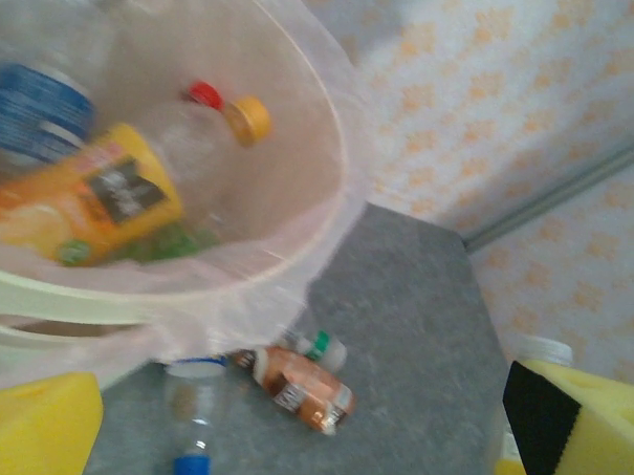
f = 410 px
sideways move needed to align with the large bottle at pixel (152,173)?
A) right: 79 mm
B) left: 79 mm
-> B) left: 79 mm
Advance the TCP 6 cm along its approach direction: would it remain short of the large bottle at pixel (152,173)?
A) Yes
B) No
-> A) Yes
